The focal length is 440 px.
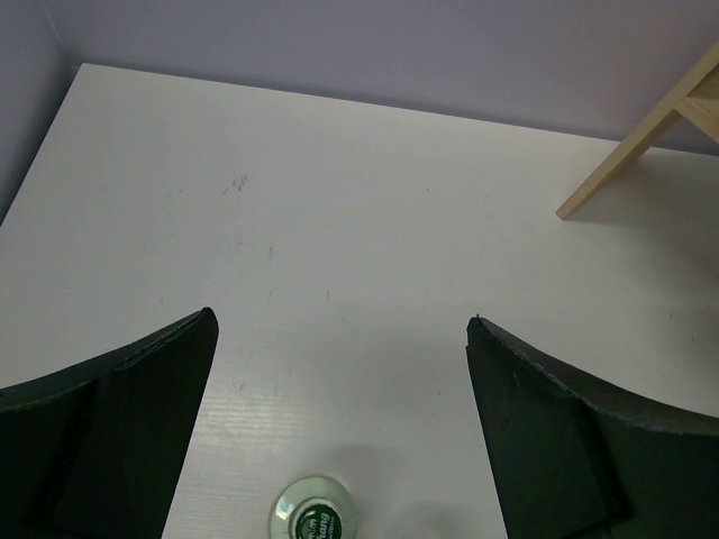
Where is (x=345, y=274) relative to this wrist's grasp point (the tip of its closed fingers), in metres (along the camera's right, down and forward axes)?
(-0.009, -0.015, 0.368)

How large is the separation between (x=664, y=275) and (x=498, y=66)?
0.359 metres

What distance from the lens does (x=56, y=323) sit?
44.5cm

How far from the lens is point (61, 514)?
7.5 cm

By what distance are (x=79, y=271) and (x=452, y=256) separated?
16.84 inches

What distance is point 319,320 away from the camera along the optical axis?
487mm

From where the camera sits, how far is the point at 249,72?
2.027 ft

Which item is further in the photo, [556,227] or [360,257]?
[556,227]

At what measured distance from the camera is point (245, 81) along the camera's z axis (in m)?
0.631

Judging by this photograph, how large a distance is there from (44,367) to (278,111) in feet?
1.377

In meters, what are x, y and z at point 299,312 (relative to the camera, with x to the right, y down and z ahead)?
(-0.065, 0.045, 0.488)

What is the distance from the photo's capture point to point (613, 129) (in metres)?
0.677

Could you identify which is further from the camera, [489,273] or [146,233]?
[489,273]

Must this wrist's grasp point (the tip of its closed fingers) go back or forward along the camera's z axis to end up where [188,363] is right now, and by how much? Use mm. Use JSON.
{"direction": "back", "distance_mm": 22}

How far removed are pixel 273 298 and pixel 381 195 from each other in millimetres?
198

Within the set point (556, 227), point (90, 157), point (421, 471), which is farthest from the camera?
point (556, 227)

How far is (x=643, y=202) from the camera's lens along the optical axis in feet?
2.093

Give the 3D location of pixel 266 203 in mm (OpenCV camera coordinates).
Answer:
(-113, -85, 545)

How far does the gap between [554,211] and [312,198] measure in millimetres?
332

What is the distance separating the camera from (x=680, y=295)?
1.875 ft

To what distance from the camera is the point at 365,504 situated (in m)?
0.411

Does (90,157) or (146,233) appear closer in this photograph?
(146,233)

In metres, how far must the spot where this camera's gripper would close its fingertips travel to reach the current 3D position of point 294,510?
0.183

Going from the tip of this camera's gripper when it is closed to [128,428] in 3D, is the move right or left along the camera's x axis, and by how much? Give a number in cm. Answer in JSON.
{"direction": "left", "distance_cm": 4.4}

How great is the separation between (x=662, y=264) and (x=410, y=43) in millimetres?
450

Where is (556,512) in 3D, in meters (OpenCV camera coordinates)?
(0.038, 0.046, 0.082)

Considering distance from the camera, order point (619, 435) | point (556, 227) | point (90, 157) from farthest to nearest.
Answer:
point (556, 227) > point (90, 157) > point (619, 435)
